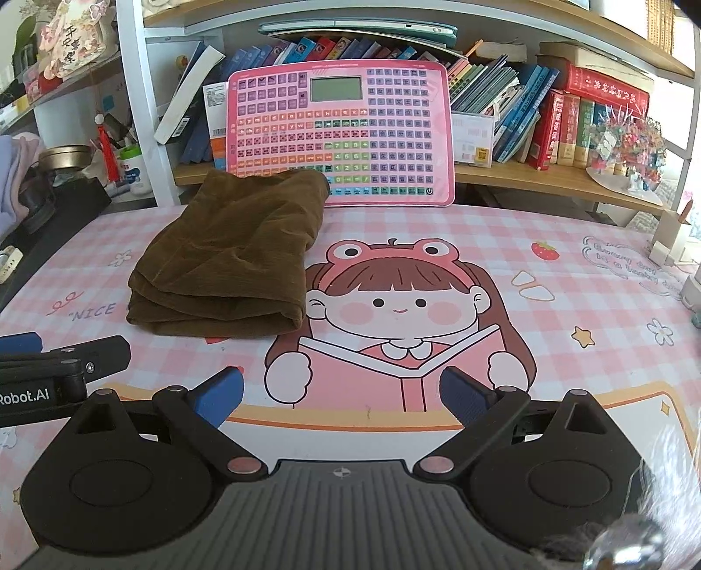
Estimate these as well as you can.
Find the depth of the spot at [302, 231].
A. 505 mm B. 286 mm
B. 286 mm
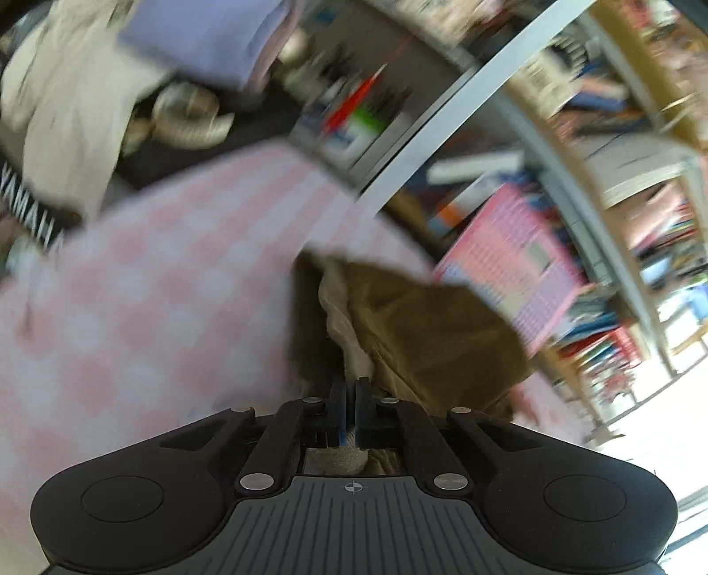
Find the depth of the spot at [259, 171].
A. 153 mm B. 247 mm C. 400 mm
C. 400 mm
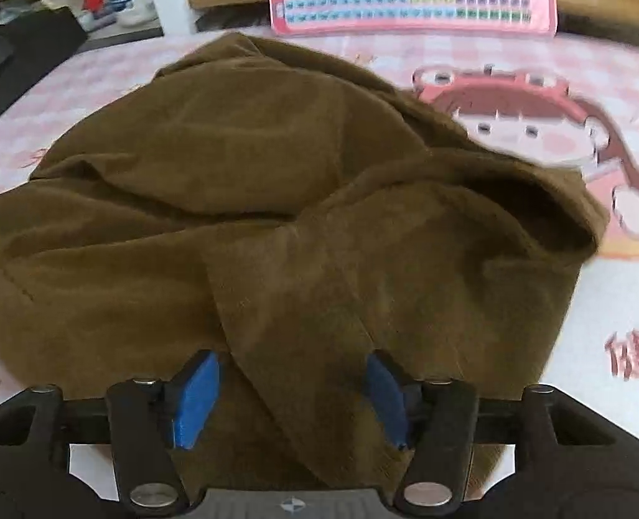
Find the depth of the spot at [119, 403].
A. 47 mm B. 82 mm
B. 82 mm
